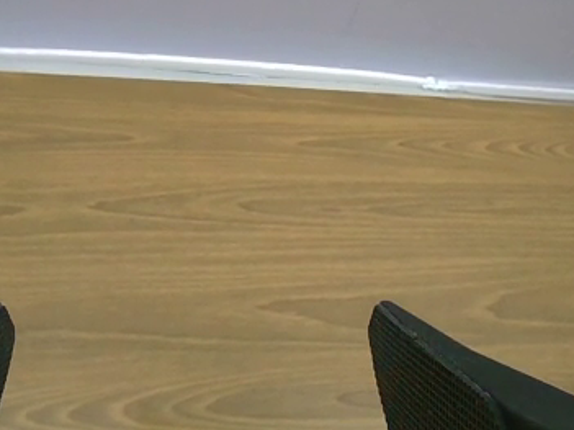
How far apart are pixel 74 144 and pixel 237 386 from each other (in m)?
0.246

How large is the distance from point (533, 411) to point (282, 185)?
475mm

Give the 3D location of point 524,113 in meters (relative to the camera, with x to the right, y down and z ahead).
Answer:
(0.240, -0.103, 0.686)

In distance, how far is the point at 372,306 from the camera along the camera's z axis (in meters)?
0.511

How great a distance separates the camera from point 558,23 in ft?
2.138

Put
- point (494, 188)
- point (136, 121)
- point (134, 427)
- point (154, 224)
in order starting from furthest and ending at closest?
1. point (494, 188)
2. point (136, 121)
3. point (154, 224)
4. point (134, 427)

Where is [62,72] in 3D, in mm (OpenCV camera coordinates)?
(-205, -131, 571)

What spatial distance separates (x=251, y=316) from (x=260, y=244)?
6.5 centimetres

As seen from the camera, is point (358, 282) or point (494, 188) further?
point (494, 188)

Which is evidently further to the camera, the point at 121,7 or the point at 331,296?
the point at 121,7

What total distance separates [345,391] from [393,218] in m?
0.167

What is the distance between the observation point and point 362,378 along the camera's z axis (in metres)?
0.474

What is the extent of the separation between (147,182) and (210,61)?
0.160 metres

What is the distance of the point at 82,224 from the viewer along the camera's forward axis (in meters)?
0.487

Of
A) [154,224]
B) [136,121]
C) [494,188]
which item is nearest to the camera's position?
[154,224]

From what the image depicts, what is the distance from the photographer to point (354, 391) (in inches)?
18.37

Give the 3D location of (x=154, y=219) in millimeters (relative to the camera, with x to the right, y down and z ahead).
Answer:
(-106, 4, 506)

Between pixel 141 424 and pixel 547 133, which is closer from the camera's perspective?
pixel 141 424

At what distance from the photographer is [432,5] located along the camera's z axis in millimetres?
611

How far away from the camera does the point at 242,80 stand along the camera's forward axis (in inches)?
24.32

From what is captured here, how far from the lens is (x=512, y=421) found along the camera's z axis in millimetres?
82

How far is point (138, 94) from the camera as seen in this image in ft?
1.894

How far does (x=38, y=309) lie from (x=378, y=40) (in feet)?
1.333
